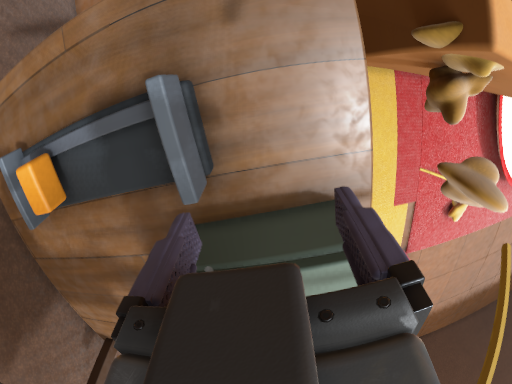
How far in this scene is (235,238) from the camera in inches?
13.64

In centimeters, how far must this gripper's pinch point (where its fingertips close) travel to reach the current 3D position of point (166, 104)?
17.1

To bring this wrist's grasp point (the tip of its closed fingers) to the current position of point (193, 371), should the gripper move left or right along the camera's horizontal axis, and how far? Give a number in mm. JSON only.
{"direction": "left", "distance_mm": 16}

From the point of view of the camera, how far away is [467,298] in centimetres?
166.6

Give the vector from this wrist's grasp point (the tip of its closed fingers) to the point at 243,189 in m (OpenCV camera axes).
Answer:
(-0.025, -0.021, 0.218)

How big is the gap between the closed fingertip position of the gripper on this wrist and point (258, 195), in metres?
0.222

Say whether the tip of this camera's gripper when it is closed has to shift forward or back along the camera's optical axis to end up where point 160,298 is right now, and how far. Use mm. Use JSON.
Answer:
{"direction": "back", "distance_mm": 64}

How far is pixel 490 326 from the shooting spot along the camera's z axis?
1562 millimetres

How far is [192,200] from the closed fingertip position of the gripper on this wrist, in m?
0.155

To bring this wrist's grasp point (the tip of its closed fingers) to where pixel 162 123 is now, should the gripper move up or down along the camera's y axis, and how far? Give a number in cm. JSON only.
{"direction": "up", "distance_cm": 9.3}

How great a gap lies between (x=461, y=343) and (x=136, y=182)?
3.315 metres

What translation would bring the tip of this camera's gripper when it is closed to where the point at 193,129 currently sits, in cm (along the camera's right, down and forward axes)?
(-8.9, -10.1, 14.8)

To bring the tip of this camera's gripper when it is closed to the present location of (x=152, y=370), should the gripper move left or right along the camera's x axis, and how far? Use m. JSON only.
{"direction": "left", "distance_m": 0.024}

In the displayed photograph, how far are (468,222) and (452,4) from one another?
5.379ft

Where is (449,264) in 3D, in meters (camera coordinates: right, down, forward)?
(1.522, 0.570, 1.396)

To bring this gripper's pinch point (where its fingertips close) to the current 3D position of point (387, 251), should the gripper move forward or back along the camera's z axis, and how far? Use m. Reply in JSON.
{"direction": "back", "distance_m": 0.070}

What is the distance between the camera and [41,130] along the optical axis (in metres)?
0.325

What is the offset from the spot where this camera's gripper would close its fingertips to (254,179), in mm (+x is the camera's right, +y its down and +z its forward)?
(-8, -37, 210)

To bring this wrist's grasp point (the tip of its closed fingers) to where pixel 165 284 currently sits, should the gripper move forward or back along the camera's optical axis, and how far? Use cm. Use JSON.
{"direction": "back", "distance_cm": 5.6}

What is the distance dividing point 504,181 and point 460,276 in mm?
927
